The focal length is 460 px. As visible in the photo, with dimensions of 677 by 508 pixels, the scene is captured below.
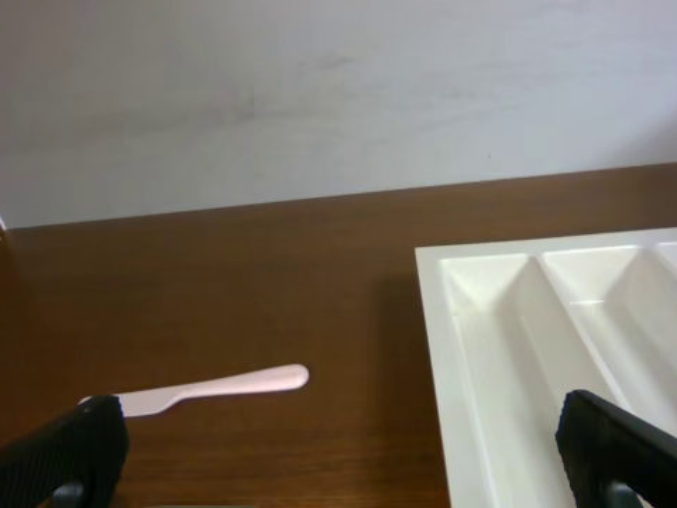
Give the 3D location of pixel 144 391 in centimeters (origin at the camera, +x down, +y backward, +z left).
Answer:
(10.2, -34.0, 14.4)

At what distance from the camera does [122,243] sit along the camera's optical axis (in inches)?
22.35

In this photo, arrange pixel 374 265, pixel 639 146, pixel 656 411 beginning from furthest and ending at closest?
pixel 639 146 → pixel 374 265 → pixel 656 411

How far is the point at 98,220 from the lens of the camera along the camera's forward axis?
64.1cm

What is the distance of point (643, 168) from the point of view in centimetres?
56.6

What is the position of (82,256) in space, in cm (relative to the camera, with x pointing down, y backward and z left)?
(0.3, -55.0, 30.7)

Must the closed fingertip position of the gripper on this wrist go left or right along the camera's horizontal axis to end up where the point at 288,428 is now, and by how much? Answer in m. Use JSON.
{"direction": "left", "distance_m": 0.033}

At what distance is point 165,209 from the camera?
627 mm

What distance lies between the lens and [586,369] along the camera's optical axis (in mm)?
260

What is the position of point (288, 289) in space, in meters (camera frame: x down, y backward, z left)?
(0.034, -0.433, 0.047)

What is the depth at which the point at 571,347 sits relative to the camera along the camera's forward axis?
10.99 inches

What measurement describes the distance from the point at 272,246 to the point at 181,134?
19.9 cm

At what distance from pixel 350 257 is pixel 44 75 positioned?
43.3 cm

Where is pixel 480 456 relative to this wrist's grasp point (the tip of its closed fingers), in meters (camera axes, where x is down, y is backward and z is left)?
(0.058, -0.111, -0.064)

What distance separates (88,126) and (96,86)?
0.052m

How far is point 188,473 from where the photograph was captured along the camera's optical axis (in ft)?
0.906

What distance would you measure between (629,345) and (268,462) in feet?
0.844

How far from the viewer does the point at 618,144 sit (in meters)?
0.565

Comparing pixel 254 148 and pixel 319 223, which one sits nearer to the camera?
pixel 319 223

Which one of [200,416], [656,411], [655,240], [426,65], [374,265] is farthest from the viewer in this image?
[426,65]

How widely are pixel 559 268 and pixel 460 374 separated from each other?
0.506 feet

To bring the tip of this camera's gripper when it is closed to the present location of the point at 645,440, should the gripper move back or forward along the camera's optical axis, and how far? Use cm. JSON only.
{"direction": "back", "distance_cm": 2.6}

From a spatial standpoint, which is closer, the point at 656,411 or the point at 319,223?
the point at 656,411

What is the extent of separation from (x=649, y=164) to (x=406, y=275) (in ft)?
1.279

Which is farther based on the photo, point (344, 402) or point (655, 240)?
point (655, 240)

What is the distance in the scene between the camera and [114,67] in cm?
54.2

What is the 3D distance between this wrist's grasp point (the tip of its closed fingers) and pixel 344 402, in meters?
0.223
